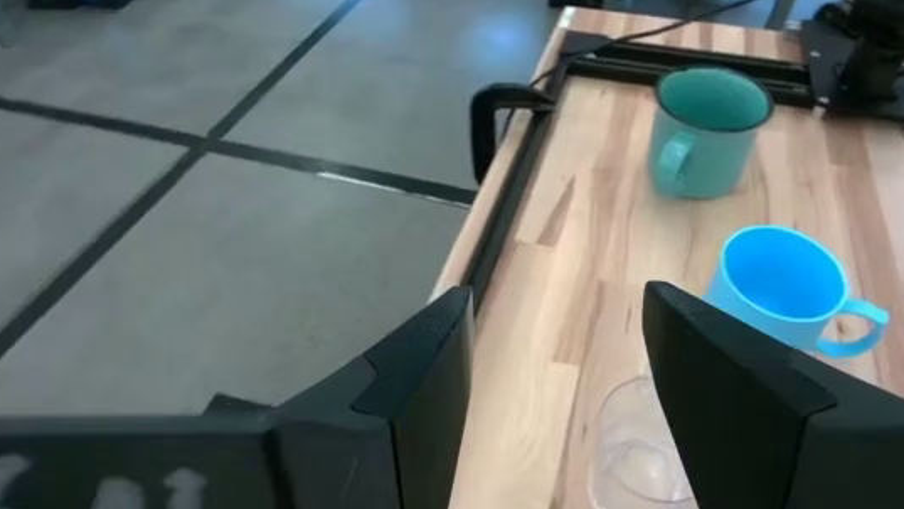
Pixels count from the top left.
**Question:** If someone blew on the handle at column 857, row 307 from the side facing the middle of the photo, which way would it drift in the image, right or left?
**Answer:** right

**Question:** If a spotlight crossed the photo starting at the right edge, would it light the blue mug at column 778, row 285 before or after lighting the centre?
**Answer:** before

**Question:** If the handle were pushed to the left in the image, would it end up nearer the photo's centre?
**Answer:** yes

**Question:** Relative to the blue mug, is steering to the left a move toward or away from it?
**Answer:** away from

